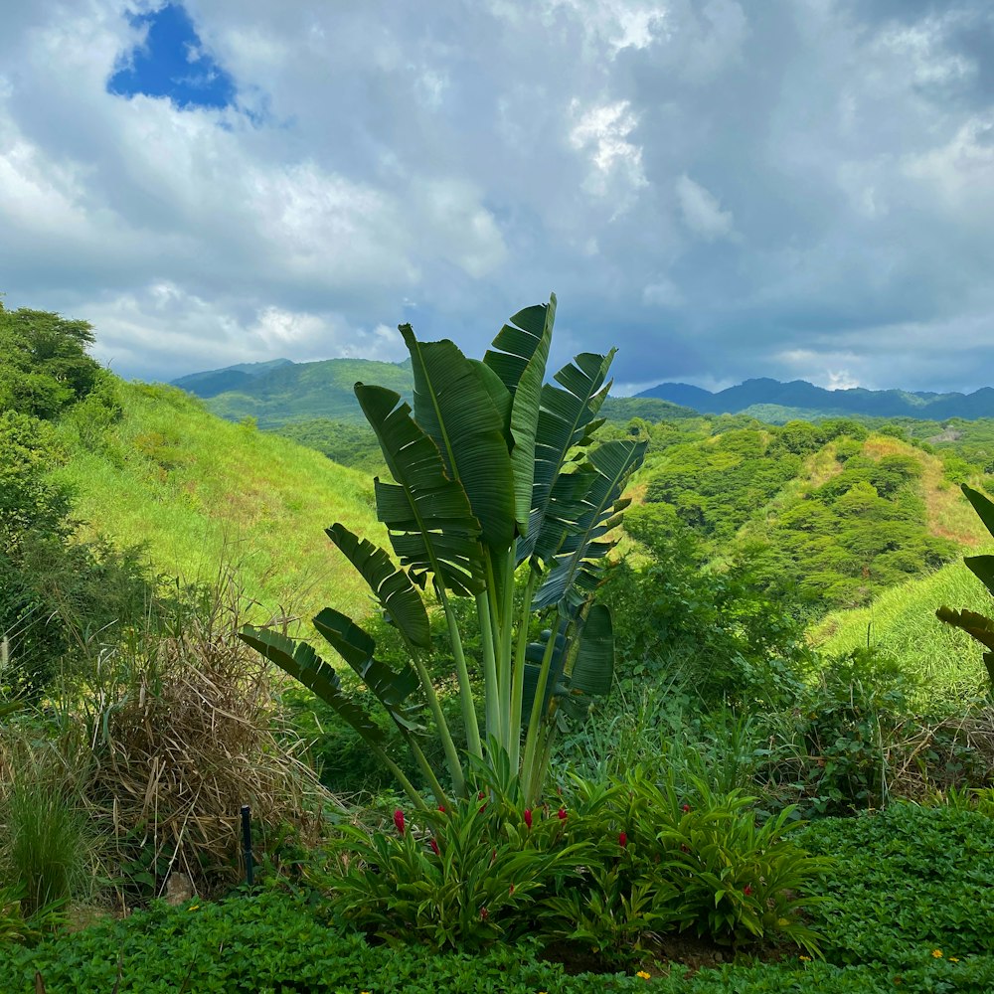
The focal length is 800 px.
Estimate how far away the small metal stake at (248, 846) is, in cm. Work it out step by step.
Edges: (244, 805), (249, 887)
Actual size ~ 36.3 cm
Apparent size = sqrt((249 - 244)**2 + (887 - 805)**2) = 82 px
Depth = focal length * actual size / apparent size = 800 * 36.3 / 82 = 354.1 cm
